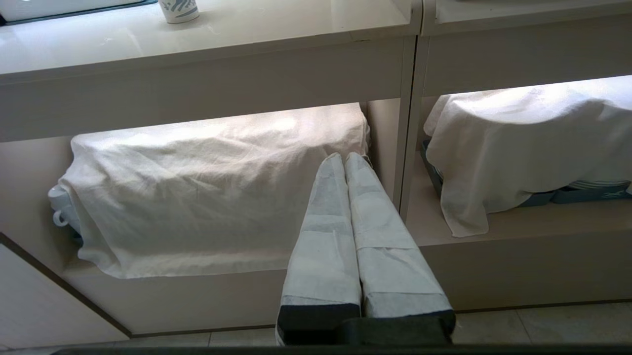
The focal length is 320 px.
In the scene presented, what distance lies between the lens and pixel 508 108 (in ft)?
2.221

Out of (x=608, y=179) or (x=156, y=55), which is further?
(x=608, y=179)

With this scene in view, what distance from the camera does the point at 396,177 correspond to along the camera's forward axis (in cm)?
59.3

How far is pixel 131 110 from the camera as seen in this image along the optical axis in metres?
0.474

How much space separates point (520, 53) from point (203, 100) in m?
0.444

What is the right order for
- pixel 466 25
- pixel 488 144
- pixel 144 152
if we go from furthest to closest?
pixel 144 152, pixel 488 144, pixel 466 25

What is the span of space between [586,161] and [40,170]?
1233 mm

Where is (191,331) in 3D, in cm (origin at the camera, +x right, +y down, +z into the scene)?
(-40.8, 48.4, 103.4)

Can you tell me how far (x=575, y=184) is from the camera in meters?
0.761

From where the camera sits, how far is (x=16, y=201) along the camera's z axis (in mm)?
697

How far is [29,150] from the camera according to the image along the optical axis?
2.398 feet

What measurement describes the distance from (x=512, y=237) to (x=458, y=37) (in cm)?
52.7

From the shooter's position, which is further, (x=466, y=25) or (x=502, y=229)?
(x=502, y=229)

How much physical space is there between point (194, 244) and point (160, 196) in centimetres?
14.2

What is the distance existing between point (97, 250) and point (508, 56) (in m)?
0.944

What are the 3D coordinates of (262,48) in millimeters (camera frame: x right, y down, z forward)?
(-70, -171, 412)

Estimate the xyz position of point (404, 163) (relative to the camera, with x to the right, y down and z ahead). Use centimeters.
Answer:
(15.3, -3.2, 57.1)

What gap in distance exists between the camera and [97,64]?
41.9 centimetres

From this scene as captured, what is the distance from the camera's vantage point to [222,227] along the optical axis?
2.513 ft

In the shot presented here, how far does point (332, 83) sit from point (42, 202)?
75.6 centimetres

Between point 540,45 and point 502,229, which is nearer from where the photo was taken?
point 540,45

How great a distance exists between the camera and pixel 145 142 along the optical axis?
2.560ft

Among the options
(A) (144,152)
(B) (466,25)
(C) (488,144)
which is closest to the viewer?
(B) (466,25)
